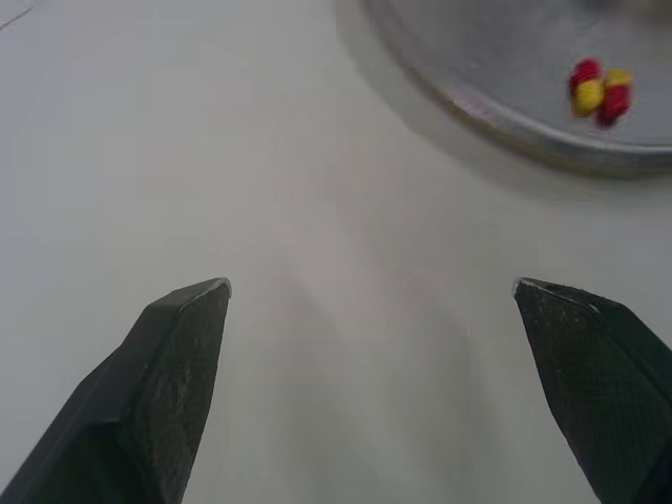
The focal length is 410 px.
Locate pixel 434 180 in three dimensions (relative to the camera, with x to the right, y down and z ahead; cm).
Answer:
(3.6, -2.7, 15.3)

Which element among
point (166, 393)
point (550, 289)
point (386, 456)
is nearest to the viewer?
point (166, 393)

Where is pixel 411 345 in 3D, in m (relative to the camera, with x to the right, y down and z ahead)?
(0.023, 0.030, 0.130)

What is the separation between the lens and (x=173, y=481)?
2.58 inches

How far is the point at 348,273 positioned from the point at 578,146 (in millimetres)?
89

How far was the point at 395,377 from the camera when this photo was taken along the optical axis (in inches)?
5.11

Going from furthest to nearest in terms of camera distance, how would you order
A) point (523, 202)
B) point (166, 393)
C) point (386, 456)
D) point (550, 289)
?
point (523, 202), point (386, 456), point (550, 289), point (166, 393)

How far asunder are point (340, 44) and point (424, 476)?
0.171 meters

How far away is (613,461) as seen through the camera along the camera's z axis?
6.6 centimetres

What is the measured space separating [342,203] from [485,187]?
52 millimetres

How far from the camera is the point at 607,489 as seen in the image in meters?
0.067

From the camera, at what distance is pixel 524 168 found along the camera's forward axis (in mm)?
149

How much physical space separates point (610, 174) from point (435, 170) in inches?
2.42

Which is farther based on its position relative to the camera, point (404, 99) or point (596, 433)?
point (404, 99)

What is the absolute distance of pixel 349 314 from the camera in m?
0.140

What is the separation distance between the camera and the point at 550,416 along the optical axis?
11.1 cm

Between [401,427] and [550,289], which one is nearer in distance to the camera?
[550,289]

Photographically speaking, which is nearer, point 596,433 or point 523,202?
point 596,433

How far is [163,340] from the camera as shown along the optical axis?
0.215ft

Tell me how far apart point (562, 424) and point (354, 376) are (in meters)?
0.064

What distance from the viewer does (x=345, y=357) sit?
13.4cm

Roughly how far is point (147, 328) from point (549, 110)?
15.7 centimetres

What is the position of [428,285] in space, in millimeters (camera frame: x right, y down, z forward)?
(31, 11, 139)
